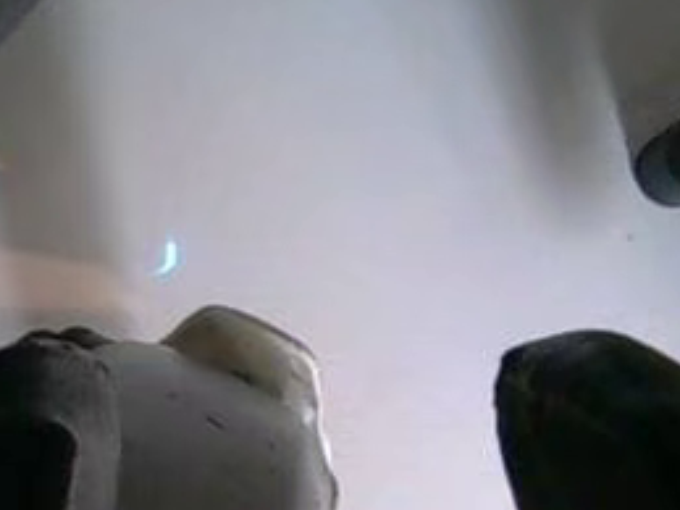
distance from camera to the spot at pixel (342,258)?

59.2 centimetres.

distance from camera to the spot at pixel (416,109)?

59.5 centimetres.

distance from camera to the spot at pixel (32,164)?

58.3 centimetres.

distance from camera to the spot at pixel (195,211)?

58.8 centimetres.

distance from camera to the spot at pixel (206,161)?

58.8 centimetres.

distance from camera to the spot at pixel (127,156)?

58.6 centimetres.

